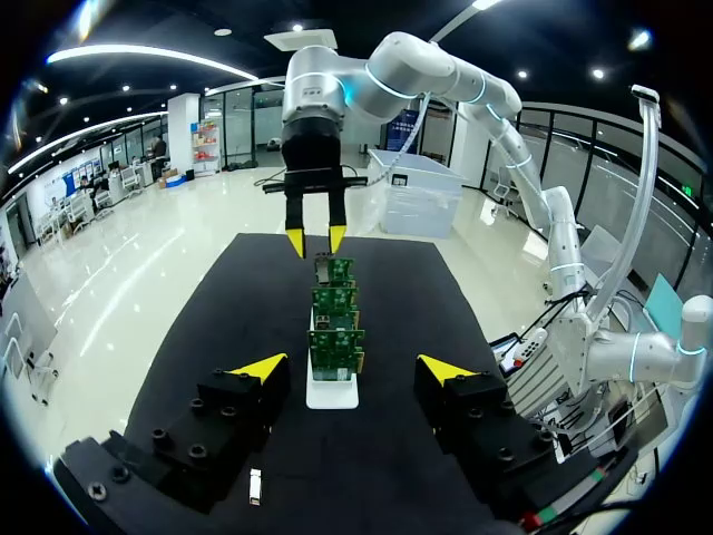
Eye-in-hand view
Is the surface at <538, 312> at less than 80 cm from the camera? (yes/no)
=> no
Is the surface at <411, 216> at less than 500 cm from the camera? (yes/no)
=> yes
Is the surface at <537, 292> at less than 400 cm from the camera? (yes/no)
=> yes
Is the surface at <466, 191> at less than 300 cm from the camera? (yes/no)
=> no
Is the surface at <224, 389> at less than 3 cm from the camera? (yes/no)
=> no
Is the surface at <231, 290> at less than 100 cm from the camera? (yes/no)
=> yes
